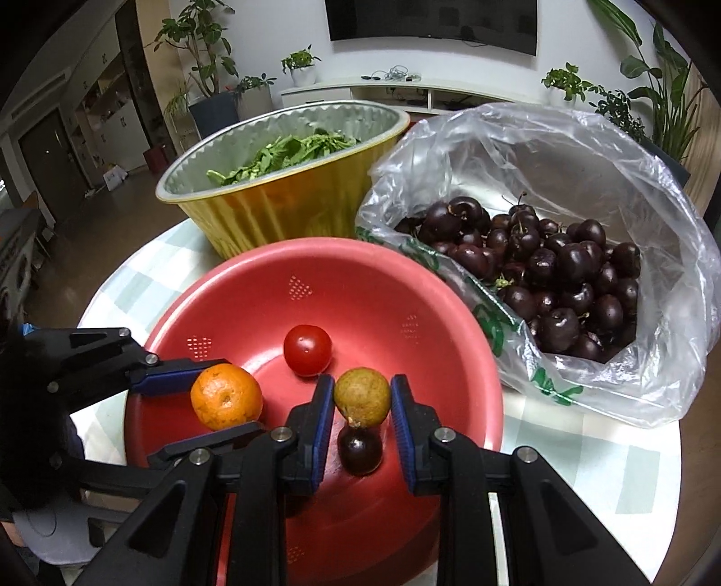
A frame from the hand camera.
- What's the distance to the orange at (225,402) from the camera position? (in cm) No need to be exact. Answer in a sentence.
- The estimated depth of the orange at (225,402) from the camera is 11 cm.
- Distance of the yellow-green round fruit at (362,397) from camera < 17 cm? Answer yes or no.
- yes
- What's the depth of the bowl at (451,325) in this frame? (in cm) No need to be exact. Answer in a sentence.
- Looking through the camera, the bowl at (451,325) is about 12 cm away.
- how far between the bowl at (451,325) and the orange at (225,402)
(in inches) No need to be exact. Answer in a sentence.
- The straight-line distance between the bowl at (451,325) and the orange at (225,402) is 4 in.
